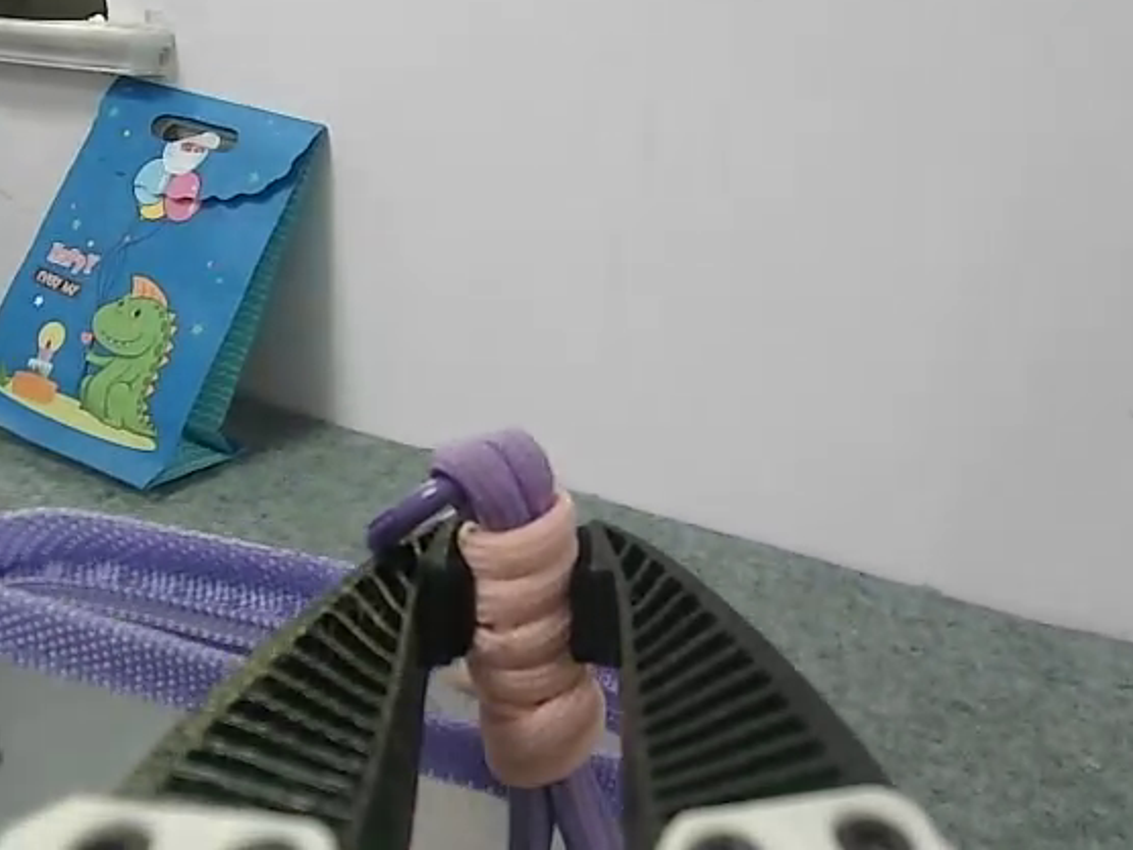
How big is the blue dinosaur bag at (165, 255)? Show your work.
Physical span ≈ 26.1 cm
Opposite edges: (78, 462), (229, 105)
Span in pixels = √((229 − 78)² + (462 − 105)²) = 388 px
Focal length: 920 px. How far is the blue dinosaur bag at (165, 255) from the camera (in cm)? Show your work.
Distance from the camera = focal length × physical span ÷ span in pixels = 920 × 26.1 ÷ 388 = 61.9 cm
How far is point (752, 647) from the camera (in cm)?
9.5
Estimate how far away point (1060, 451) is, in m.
0.498
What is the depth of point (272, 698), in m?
0.086
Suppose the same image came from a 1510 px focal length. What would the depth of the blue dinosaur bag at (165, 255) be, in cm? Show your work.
Distance from the camera = focal length × physical span ÷ span in pixels = 1510 × 26.1 ÷ 388 = 101.6 cm
